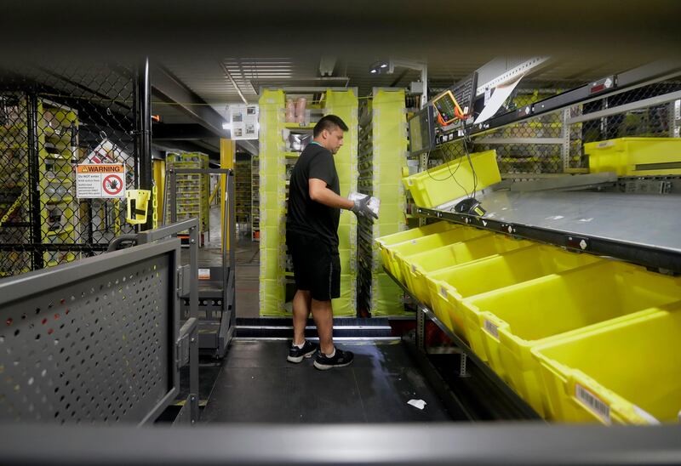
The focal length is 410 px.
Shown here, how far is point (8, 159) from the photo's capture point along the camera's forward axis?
4.97 m

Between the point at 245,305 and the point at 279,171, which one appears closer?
the point at 279,171

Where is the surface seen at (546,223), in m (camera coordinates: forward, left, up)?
(2.03, -1.01, 0.05)

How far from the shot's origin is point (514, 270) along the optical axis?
2492 millimetres

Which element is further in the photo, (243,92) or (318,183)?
(243,92)

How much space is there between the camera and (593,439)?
0.31 meters

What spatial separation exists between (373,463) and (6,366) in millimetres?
849

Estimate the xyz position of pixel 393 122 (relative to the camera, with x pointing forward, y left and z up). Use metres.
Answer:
(4.45, -0.57, 1.19)

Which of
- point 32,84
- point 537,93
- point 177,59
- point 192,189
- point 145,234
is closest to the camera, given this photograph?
point 177,59

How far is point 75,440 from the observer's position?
0.30 metres

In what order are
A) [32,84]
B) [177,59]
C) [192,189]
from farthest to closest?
[192,189] → [32,84] → [177,59]

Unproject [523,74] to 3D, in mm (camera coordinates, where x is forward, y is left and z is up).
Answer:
(2355, -1042, 902)

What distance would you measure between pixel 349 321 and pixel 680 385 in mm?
3366

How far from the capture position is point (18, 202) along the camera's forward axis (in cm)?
488

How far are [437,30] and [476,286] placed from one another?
218 cm

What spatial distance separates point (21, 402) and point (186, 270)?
3.26ft

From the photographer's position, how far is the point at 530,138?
4789 mm

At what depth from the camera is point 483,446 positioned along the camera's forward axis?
0.30m

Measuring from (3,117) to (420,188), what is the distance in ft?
15.9

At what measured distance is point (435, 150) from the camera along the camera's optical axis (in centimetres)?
491

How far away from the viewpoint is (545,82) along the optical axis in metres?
6.04

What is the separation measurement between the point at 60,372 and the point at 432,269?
2489mm

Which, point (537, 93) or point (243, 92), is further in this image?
point (243, 92)
